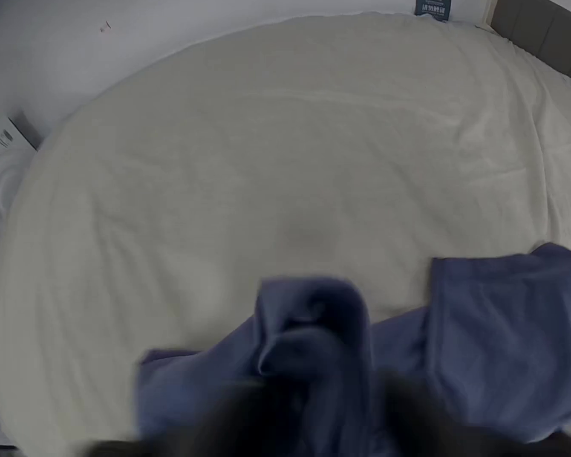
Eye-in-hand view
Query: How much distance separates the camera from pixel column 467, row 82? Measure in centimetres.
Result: ~30.6 cm
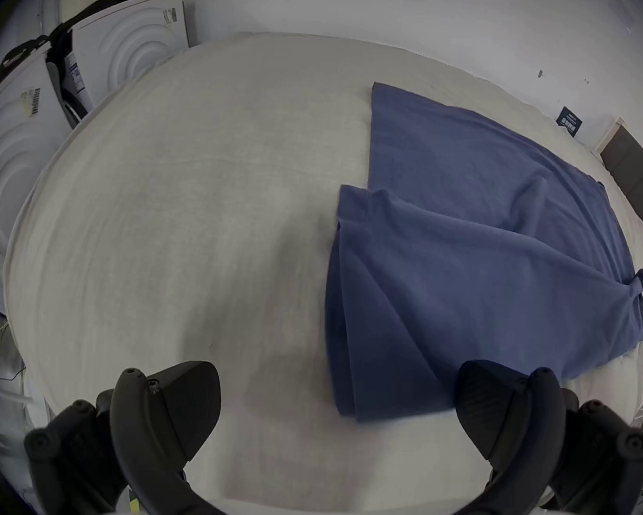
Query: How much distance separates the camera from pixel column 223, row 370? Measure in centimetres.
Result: ~10.5 cm
